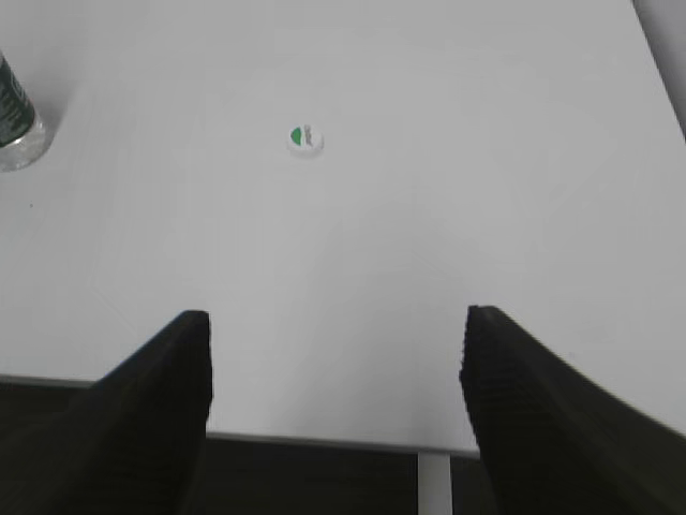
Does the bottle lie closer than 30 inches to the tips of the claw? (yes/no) yes
